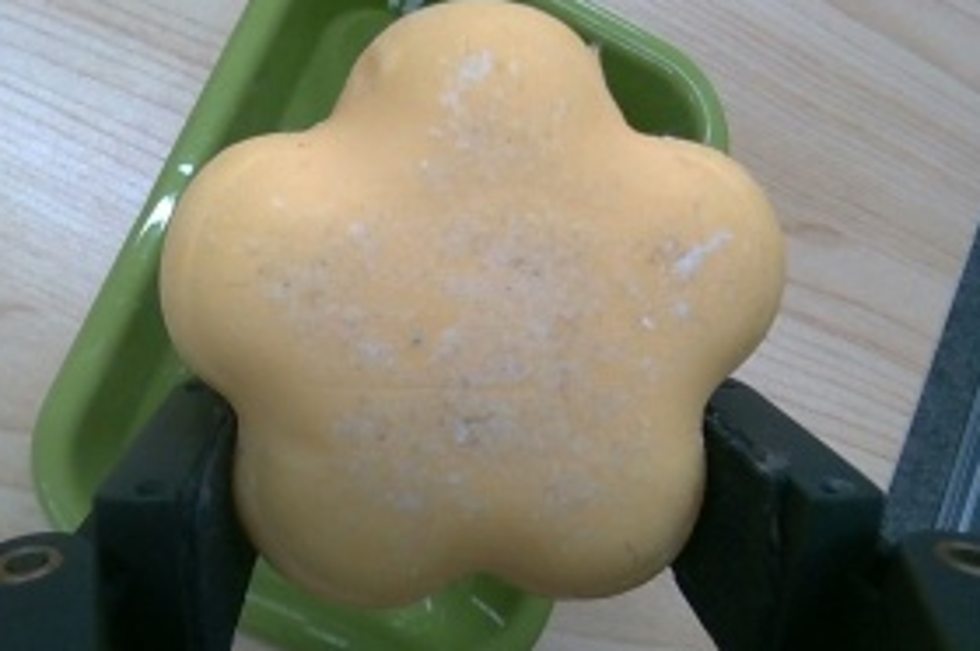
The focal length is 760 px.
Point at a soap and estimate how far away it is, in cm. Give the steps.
Position in the image: (467, 295)
Edges: (243, 510), (719, 153)
Size in the image = sqrt((719 - 243)^2 + (510 - 153)^2) = 595 px
Actual size: about 6.2 cm
Distance = focal length * actual size / size in the image = 760 * 6.2 / 595 = 7.9 cm
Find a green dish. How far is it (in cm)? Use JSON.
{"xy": [106, 383], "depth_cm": 12.1}
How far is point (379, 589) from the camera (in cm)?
7.8
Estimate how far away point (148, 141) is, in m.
0.157
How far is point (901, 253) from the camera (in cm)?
18.7
